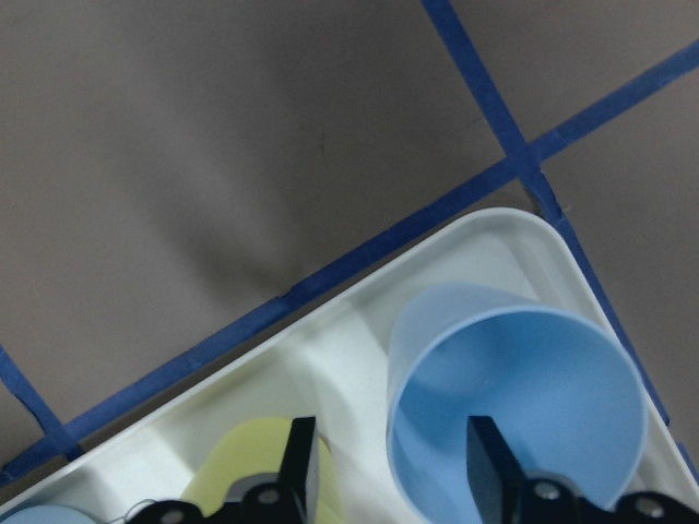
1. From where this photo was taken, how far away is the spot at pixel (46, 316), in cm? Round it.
About 21 centimetres.
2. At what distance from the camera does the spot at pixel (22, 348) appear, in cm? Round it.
About 21 centimetres.
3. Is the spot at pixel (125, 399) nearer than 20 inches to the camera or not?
Yes.
